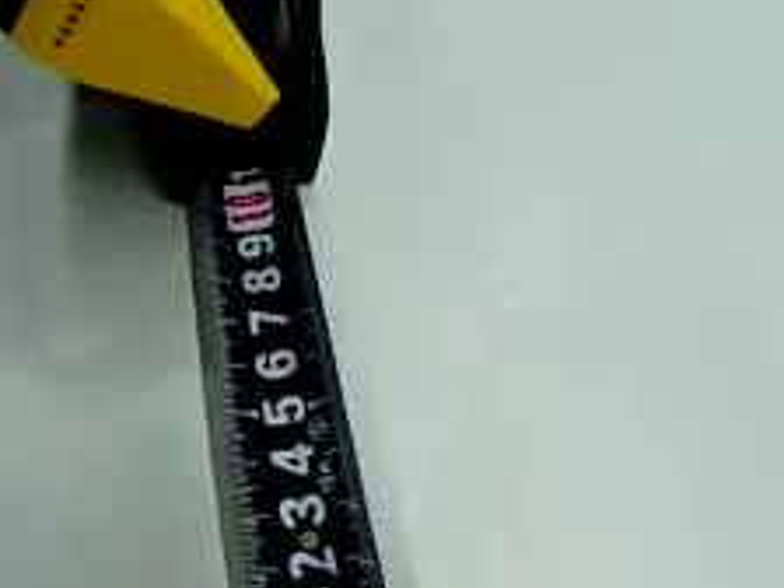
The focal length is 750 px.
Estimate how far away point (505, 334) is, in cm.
15.7
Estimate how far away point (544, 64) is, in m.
0.20
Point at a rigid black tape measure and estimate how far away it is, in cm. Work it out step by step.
Position in the image: (292, 495)
Edges: (215, 444), (345, 415)
Apparent size = sqrt((345 - 215)^2 + (444 - 415)^2) = 133 px
Physical size ≈ 2.4 cm
Distance = focal length * physical size / apparent size = 750 * 2.4 / 133 = 13.5 cm
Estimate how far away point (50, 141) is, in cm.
19.2
